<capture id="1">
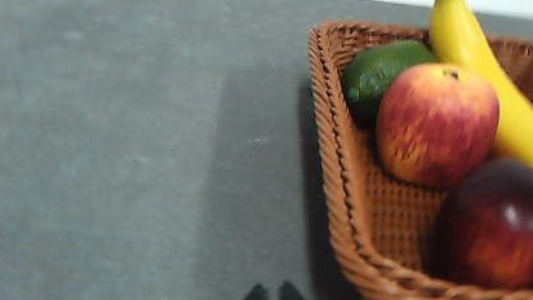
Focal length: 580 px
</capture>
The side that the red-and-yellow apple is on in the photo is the right.
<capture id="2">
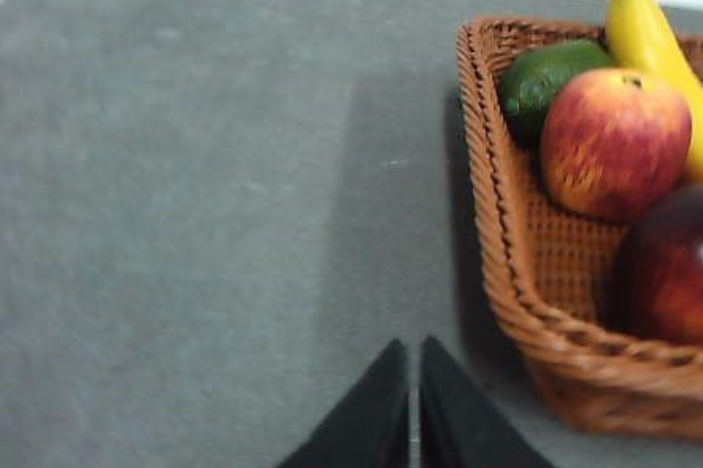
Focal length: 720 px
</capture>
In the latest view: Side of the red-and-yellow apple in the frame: right.
